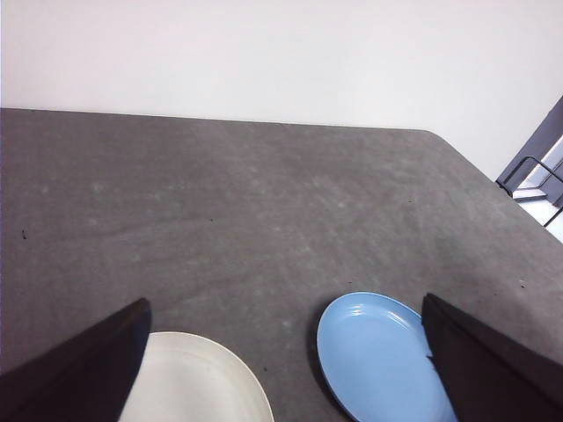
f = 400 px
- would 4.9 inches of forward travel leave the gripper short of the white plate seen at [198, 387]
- yes
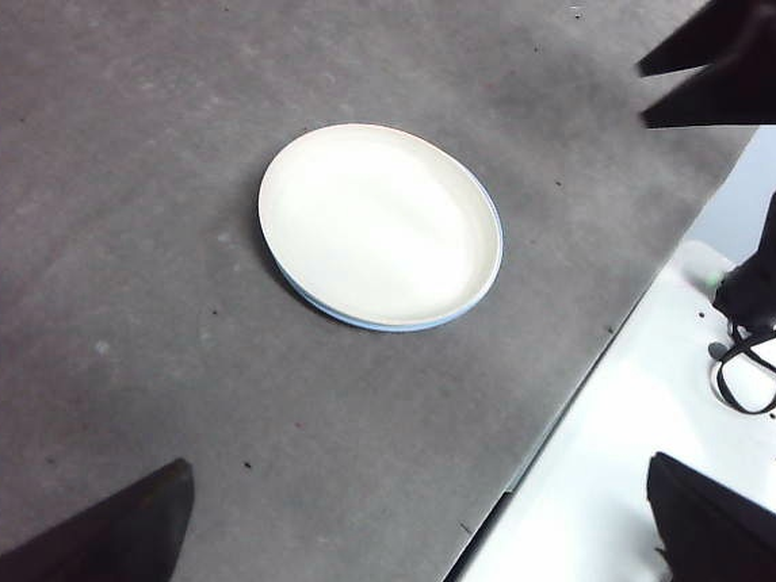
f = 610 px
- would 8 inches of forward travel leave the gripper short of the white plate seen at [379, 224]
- yes
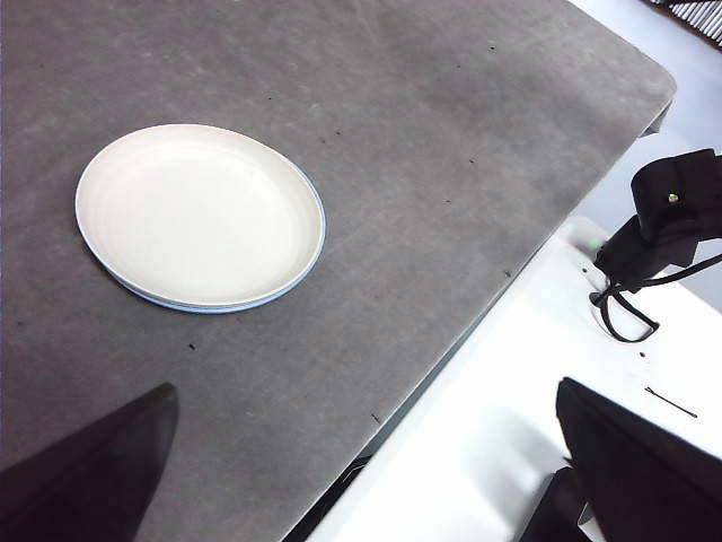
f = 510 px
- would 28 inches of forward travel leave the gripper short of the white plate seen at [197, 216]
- no
